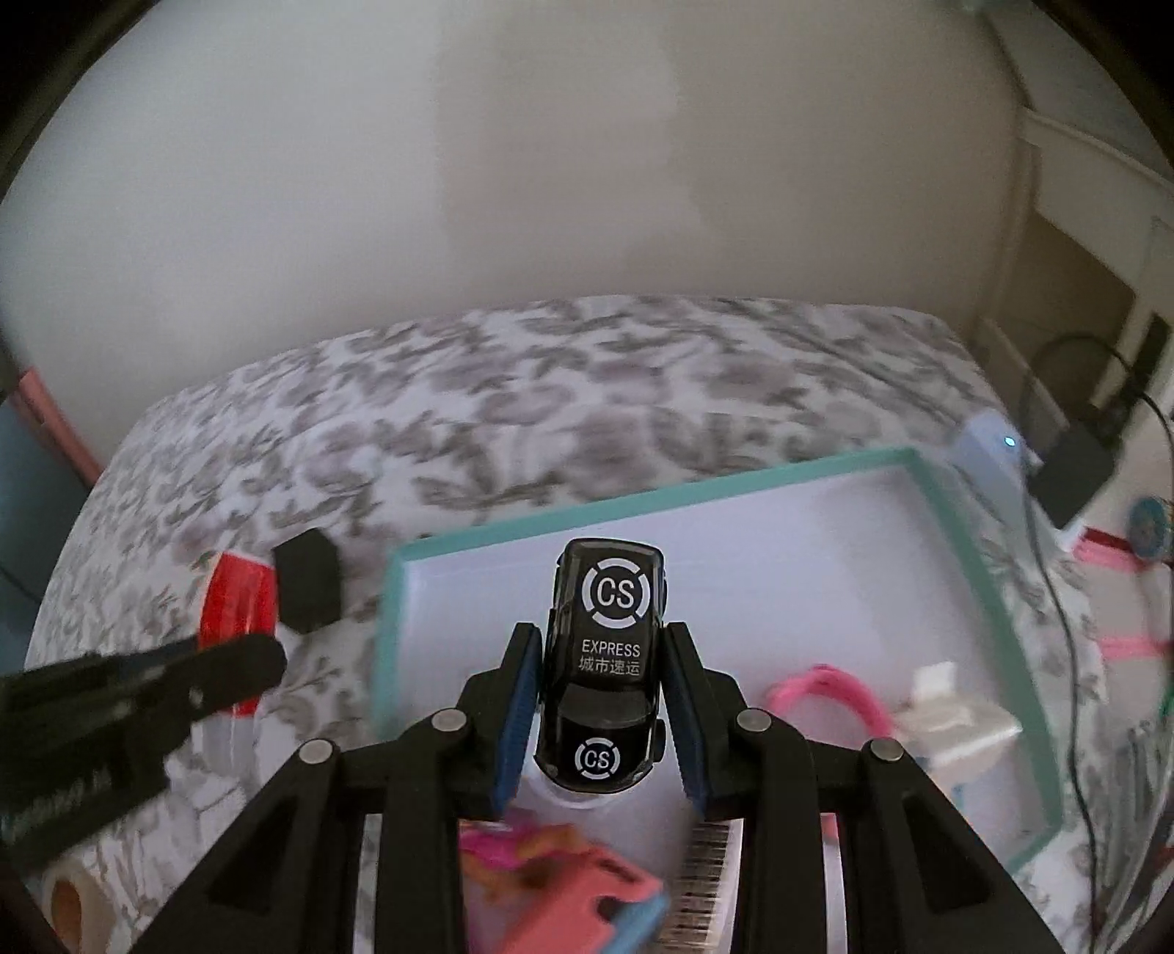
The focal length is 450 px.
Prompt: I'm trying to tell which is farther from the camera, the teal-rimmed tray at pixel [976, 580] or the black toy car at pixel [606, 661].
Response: The teal-rimmed tray

